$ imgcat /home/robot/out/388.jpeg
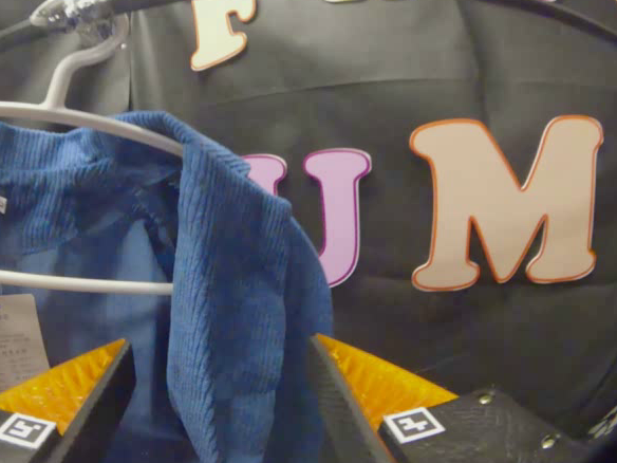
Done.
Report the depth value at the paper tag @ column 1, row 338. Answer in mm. It's 102 millimeters away.
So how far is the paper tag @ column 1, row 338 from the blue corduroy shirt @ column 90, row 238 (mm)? 78 millimeters
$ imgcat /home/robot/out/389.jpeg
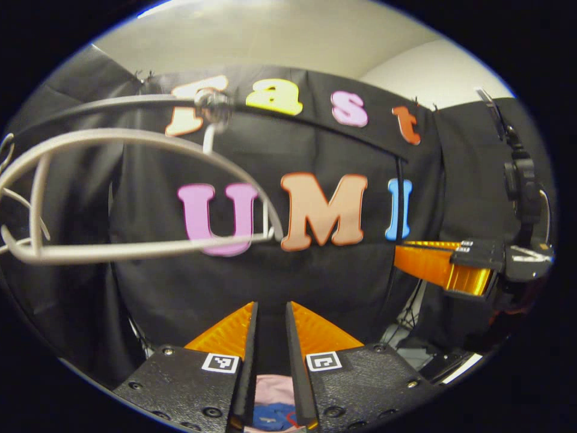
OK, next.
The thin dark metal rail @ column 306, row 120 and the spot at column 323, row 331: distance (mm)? Somewhere around 268 millimeters.
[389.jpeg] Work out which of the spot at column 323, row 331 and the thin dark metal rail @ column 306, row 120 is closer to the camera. It looks like the spot at column 323, row 331 is nearer.
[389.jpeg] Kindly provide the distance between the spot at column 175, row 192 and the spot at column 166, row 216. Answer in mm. 113 millimeters
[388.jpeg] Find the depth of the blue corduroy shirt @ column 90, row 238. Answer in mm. I'd say 144 millimeters.
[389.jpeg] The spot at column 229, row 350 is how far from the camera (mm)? It's about 81 millimeters away.
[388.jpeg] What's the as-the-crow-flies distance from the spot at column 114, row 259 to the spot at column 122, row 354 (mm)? I get 63 millimeters.
